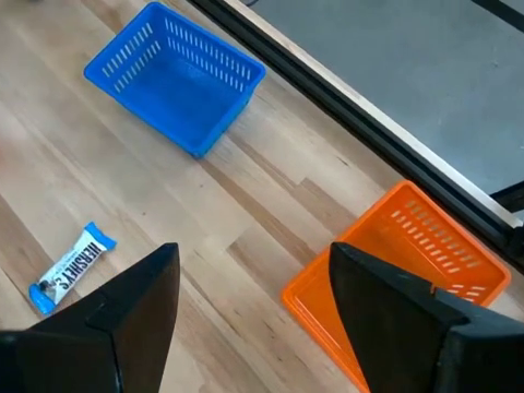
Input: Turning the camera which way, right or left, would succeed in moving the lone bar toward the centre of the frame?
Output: left
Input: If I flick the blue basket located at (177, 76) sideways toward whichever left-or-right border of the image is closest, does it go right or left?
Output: left
